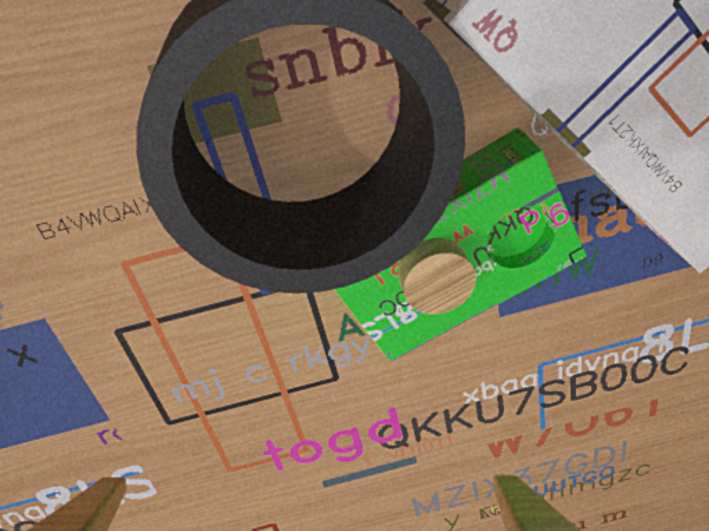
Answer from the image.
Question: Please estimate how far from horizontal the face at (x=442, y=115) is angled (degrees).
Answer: 0

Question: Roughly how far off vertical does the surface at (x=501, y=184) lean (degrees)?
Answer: 89

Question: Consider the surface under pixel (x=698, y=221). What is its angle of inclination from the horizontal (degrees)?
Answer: 0

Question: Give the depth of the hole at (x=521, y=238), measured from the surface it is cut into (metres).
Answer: 0.009

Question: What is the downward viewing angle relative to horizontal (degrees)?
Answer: 55

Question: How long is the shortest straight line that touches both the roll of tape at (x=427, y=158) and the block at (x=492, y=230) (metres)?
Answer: 0.006

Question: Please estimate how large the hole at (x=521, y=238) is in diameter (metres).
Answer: 0.027

